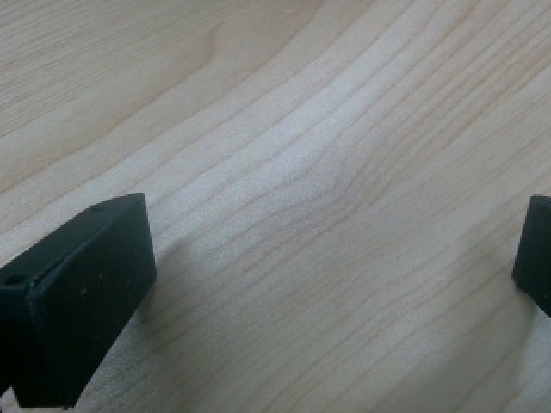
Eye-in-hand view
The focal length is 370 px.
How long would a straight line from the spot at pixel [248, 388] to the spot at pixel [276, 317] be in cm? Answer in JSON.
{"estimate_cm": 1.9}
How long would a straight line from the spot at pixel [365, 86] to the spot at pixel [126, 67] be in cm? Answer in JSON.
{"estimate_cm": 9.1}
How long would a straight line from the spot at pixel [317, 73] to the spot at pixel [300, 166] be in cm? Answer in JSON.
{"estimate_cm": 4.1}
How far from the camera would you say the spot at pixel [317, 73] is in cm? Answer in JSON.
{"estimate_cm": 14.0}
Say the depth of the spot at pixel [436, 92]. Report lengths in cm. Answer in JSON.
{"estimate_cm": 13.3}
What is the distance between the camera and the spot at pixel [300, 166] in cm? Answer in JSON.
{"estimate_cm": 12.4}
